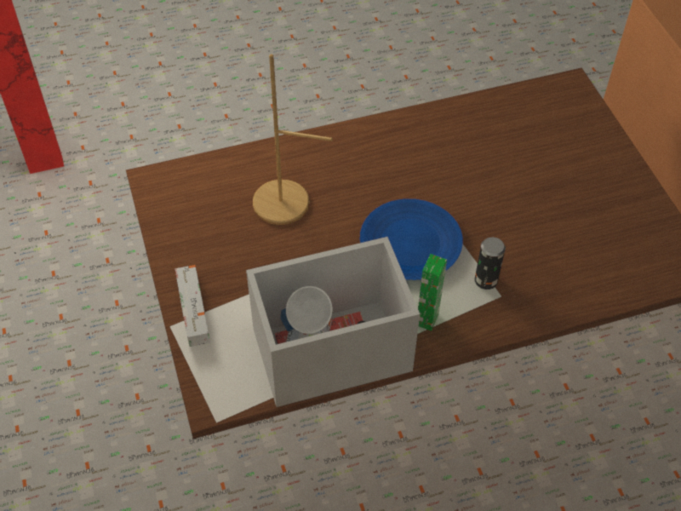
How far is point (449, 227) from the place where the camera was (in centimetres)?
231.8

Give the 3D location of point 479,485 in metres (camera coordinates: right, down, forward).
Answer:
(0.395, 0.653, 2.795)

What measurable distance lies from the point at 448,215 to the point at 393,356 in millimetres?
457

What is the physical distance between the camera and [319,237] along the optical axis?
2318 mm

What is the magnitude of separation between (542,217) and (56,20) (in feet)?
8.087

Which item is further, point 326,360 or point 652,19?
point 652,19

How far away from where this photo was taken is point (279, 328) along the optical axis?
2.161 meters

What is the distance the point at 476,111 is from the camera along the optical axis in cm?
256.9

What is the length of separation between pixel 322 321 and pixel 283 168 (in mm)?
576

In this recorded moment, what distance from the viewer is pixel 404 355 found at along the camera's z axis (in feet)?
6.685

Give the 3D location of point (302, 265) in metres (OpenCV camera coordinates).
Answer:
(-0.077, 0.020, 2.009)

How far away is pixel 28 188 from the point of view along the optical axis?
3450 mm

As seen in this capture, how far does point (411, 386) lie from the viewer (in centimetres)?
298.7

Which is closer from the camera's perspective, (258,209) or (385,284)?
(385,284)

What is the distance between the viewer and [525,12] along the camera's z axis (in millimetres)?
4035

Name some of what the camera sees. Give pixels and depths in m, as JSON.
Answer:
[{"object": "bowl", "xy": [309, 309], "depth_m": 2.016}]

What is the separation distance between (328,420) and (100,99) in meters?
1.601

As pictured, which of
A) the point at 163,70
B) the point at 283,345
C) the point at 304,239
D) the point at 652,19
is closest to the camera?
the point at 283,345
